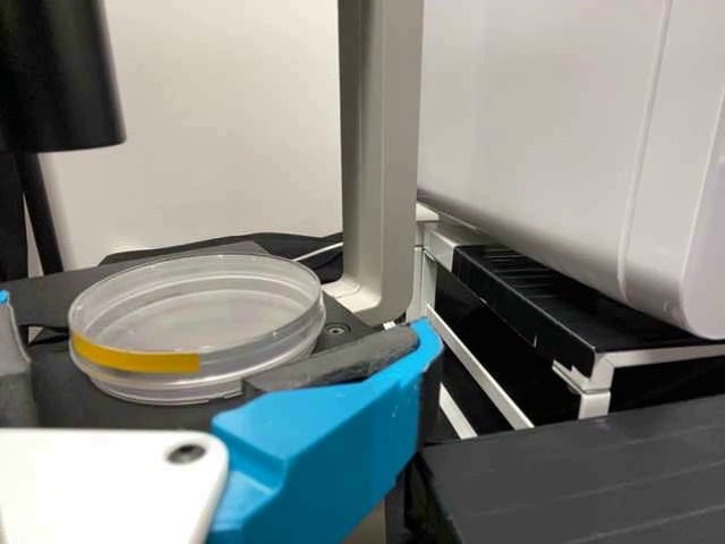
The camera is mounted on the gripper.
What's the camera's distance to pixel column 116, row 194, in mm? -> 652 millimeters.
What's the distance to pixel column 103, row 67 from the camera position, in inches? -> 6.2 inches.
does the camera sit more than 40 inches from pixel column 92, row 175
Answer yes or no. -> No.
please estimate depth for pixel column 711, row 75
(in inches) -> 6.7 inches.
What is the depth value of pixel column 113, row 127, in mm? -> 165 millimeters.
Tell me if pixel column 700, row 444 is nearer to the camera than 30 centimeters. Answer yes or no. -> Yes.
